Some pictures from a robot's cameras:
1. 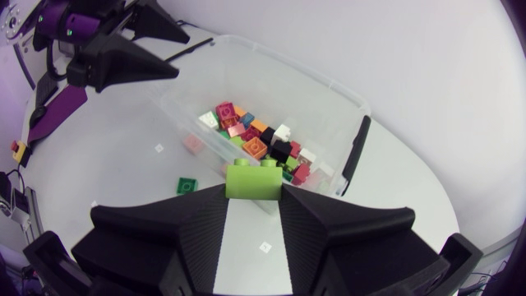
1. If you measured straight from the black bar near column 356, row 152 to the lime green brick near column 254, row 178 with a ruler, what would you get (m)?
0.126 meters
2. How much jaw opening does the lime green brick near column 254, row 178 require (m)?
0.019 meters
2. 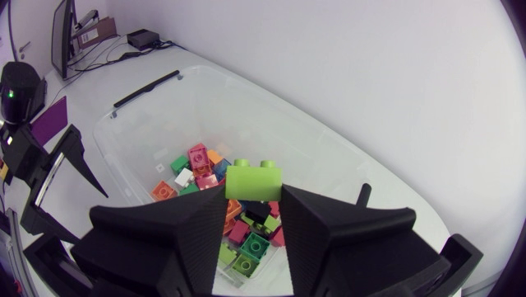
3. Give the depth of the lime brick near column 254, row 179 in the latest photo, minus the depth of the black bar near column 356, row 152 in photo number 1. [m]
-0.069 meters
